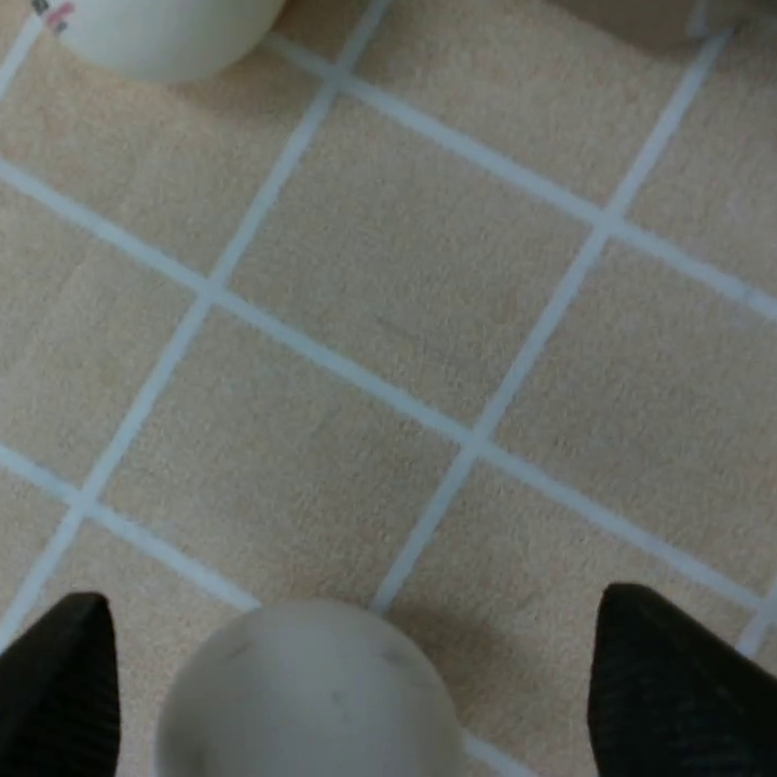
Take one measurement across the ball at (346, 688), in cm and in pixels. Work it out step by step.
Real size ~ 3.5 cm
Edge pixels: (171, 688), (446, 688)
Apparent size = 446 - 171 = 275 px
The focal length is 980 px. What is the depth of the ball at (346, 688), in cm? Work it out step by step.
Depth = focal length * real size / apparent size = 980 * 3.5 / 275 = 12.5 cm
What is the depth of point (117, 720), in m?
0.118
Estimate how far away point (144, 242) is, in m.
0.157
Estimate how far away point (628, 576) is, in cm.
14.7
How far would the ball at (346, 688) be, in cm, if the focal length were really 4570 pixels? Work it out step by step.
Depth = focal length * real size / apparent size = 4570 * 3.5 / 275 = 58.2 cm
